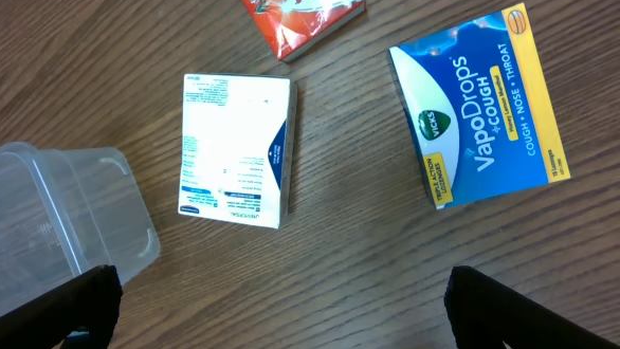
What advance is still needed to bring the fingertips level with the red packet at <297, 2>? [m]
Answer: 0.185m
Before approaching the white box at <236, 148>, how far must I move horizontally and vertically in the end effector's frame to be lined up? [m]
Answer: left: 0.031m; down: 0.026m
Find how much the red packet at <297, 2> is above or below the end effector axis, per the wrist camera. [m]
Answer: up: 0.071m
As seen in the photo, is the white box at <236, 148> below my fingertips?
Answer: no
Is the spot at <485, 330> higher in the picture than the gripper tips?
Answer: no
